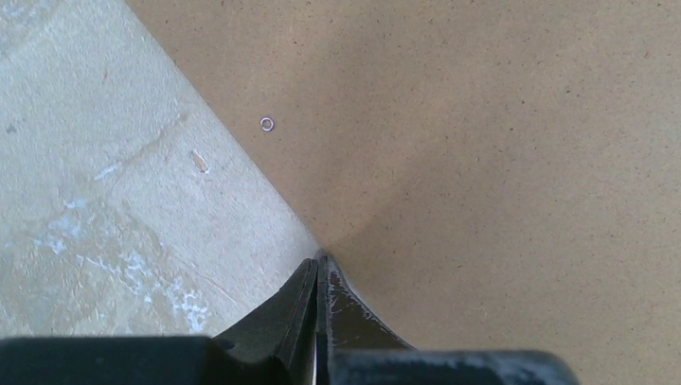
The spot at pixel x=14, y=315 is it farther from camera than the spot at pixel x=275, y=146?

yep

How far off is the spot at pixel x=399, y=242 from whoever took this picture?

14.5 centimeters

Based on this photo, what's the distance between the spot at pixel x=399, y=242 and the spot at pixel x=530, y=323?

5.7 centimeters

How far from the spot at pixel x=76, y=152 is the spot at pixel x=591, y=115?

18.1 centimeters

What's the camera depth reading for the spot at pixel x=530, y=323?

14.7 centimeters

Depth estimate for the spot at pixel x=76, y=152, please.

15.0 centimeters

